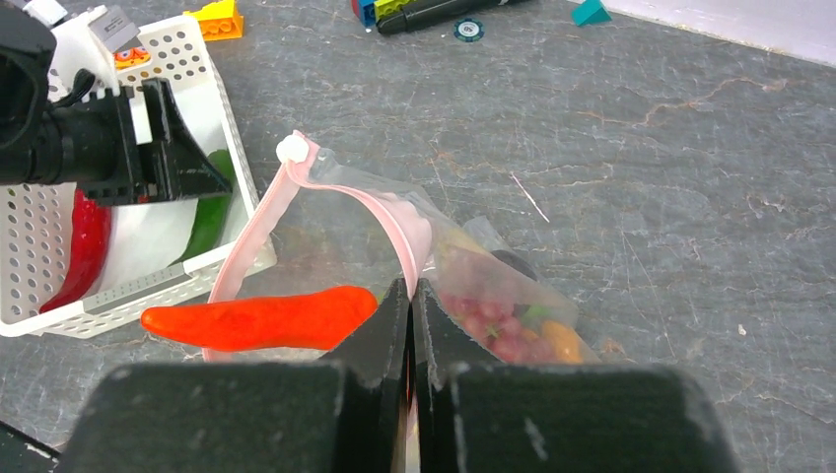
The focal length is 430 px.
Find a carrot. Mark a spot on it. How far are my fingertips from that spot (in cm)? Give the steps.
Where the fingertips would meet: at (411, 286), depth: about 15.0 cm
Carrot: at (309, 320), depth: about 24.5 cm
Ahead = object depth - fingertip depth = 24.5 - 15.0 = 9.5 cm
Right of the fingertips: about -6.0 cm
Down from the fingertips: about 3.1 cm
Total distance = sqrt(ahead^2 + right^2 + down^2) = sqrt(9.5^2 + (-6.0)^2 + 3.1^2) = 11.7 cm
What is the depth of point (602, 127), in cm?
48.6
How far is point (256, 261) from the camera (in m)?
0.403
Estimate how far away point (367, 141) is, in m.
0.484
